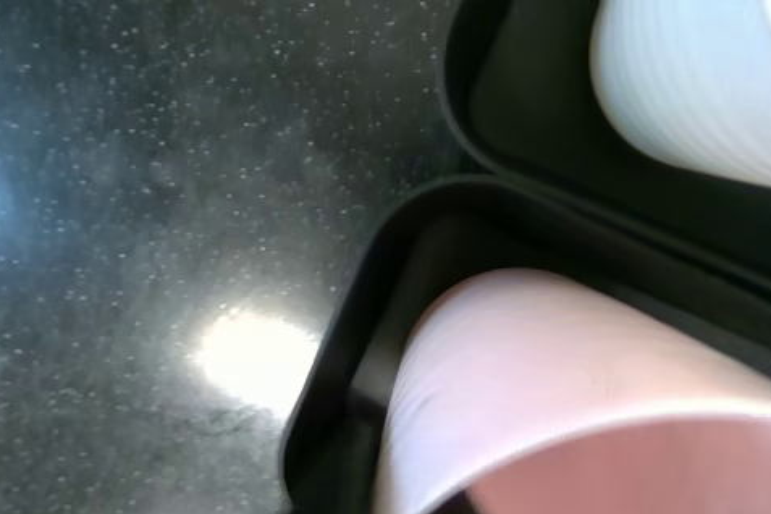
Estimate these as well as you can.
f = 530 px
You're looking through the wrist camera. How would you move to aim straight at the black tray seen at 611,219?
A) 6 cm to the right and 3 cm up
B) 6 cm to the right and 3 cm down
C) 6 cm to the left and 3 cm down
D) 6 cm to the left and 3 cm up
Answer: A
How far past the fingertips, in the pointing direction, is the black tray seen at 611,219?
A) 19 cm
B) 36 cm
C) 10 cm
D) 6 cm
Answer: D
